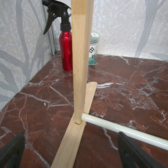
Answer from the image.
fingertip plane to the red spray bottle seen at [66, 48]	9 inches
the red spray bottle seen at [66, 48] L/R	left
